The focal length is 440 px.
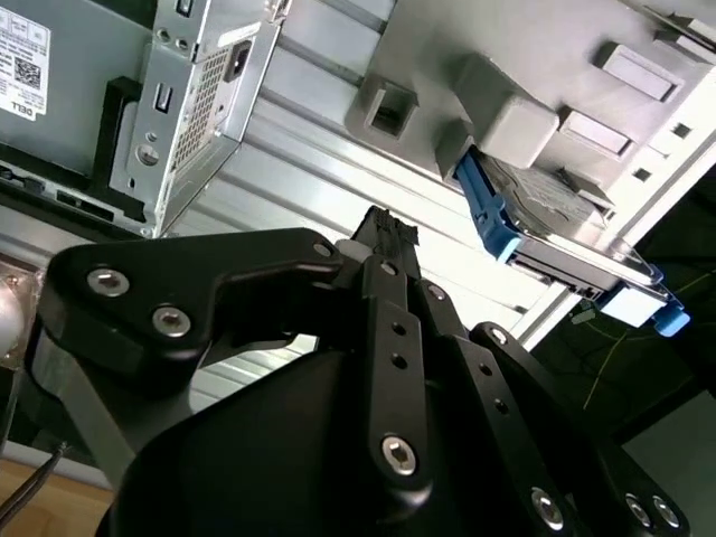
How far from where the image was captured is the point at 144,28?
17.4 cm

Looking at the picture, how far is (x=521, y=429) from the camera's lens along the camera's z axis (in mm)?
81

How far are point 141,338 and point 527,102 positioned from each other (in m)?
0.188

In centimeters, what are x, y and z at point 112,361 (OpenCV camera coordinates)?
(-3.8, 1.5, 6.8)

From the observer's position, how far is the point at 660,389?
1.586 metres

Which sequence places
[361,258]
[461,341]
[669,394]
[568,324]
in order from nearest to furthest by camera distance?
1. [461,341]
2. [361,258]
3. [568,324]
4. [669,394]

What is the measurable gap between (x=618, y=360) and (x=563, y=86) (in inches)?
58.72

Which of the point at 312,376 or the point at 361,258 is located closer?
the point at 312,376

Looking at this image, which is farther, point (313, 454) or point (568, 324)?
point (568, 324)

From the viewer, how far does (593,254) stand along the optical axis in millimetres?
230

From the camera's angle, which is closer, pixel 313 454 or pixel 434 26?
pixel 313 454

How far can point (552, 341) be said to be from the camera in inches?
58.96

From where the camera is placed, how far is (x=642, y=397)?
1.612 m

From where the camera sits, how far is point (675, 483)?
60.39 inches

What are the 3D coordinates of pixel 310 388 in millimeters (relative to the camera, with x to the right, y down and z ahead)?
(-8, 22, 78)

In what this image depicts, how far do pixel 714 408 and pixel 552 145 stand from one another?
64.78 inches

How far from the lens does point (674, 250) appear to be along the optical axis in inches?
49.14

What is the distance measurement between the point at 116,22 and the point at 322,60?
173 mm

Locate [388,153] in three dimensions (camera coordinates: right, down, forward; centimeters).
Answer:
(2.6, -9.1, 35.9)

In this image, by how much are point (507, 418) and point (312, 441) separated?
0.037 meters

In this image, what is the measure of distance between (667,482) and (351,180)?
6.022 feet

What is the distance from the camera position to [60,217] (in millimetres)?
210

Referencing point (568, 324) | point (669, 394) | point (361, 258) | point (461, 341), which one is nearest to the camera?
point (461, 341)
